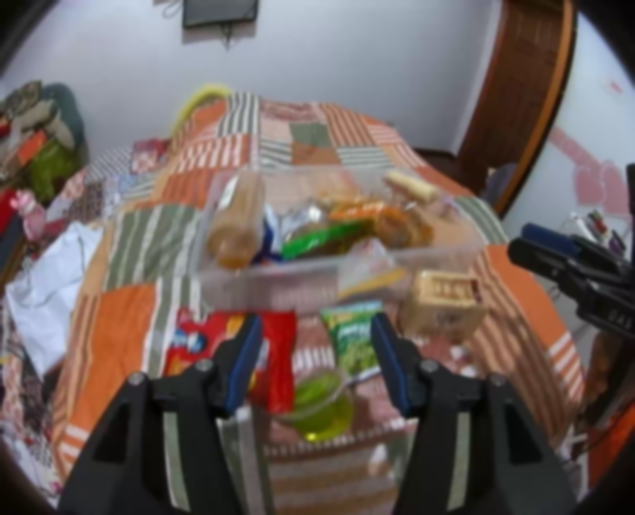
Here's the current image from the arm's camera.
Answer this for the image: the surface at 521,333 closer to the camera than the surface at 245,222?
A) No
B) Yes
A
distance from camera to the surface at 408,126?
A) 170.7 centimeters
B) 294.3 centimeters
A
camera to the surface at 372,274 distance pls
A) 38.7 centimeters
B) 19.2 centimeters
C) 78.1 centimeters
B
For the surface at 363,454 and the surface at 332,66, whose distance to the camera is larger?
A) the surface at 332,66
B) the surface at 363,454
A
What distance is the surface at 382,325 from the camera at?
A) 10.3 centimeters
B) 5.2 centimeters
A
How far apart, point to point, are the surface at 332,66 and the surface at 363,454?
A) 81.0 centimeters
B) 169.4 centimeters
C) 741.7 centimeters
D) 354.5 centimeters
B
